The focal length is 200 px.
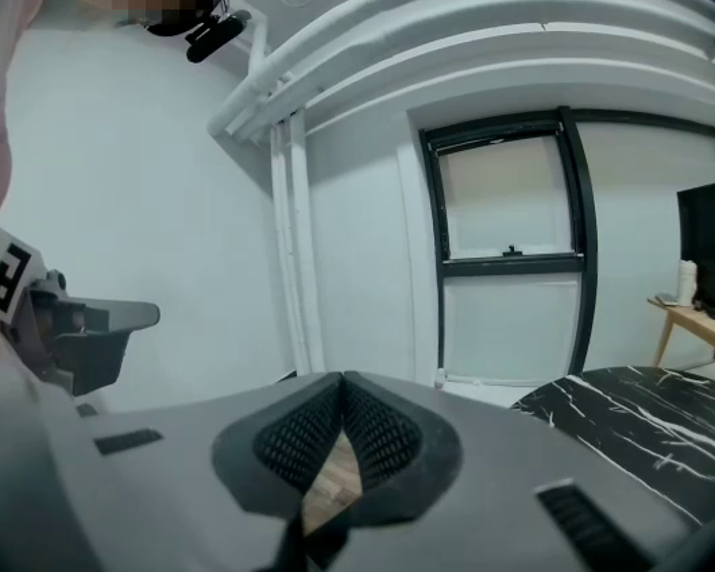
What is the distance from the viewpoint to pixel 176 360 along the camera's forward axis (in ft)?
2.87

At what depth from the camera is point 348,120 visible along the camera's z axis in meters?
1.05

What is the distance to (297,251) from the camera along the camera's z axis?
3.745 feet

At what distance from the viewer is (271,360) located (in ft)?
4.86

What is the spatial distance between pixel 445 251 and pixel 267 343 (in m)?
1.42

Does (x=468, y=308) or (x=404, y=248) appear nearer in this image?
(x=404, y=248)

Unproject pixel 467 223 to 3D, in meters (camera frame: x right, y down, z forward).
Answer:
(0.691, -0.383, 1.173)

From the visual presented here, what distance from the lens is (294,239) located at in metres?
1.18

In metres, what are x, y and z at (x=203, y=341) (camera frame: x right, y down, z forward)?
(-0.927, 0.354, 1.027)

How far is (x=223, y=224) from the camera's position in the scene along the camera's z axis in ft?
3.72

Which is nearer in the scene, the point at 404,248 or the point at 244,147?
the point at 404,248

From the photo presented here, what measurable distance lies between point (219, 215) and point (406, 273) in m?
1.22

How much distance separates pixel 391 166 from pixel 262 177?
3.370 feet

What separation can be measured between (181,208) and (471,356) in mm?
2058

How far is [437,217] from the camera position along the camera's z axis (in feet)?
3.88

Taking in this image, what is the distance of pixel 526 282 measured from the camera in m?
1.04

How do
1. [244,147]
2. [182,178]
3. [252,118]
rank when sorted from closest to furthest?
[182,178] < [252,118] < [244,147]

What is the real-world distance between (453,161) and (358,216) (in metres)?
0.72

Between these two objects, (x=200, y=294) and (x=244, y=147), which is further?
(x=244, y=147)

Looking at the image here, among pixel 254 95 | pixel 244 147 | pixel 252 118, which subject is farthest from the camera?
pixel 244 147

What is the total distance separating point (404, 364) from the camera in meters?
1.20

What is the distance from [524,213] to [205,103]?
2.20 meters

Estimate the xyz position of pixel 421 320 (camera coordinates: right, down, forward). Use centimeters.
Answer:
(34.9, 18.8, 109.3)
